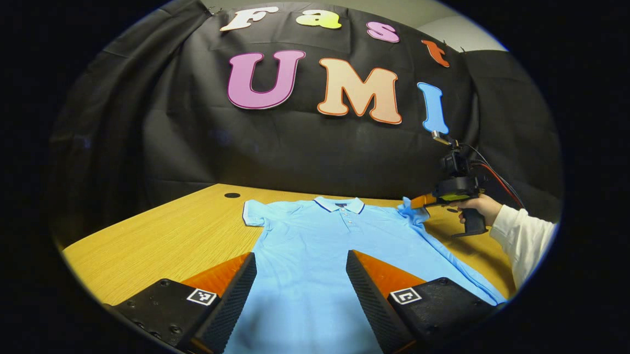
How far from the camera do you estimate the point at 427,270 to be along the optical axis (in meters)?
0.197

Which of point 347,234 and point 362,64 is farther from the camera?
point 362,64

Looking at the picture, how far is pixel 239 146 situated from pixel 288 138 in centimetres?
18.9

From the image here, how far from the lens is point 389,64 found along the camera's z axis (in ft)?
1.864

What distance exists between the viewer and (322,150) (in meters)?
0.628

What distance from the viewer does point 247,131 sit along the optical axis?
0.603 m

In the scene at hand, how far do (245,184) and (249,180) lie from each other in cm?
2.6

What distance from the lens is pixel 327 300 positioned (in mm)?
152

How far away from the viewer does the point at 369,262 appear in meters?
0.118

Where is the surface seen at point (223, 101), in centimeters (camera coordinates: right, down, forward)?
(-35.5, -34.5, 56.8)

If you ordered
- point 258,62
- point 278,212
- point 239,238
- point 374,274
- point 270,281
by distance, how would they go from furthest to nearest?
point 258,62, point 278,212, point 239,238, point 270,281, point 374,274

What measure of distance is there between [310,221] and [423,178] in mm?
562

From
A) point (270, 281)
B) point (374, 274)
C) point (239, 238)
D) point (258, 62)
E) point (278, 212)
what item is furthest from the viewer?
point (258, 62)

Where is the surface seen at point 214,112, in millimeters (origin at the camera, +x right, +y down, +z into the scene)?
(-396, -300, 573)

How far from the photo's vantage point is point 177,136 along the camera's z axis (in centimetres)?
55.3

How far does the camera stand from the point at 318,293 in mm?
165

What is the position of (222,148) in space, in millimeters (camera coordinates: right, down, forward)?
(-358, -129, 612)

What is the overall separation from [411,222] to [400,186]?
29.2 centimetres

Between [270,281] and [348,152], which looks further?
[348,152]

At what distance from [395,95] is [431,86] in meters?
0.247

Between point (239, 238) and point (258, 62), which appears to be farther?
point (258, 62)

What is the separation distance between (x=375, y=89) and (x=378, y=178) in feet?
1.335

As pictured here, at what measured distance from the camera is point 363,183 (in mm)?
658
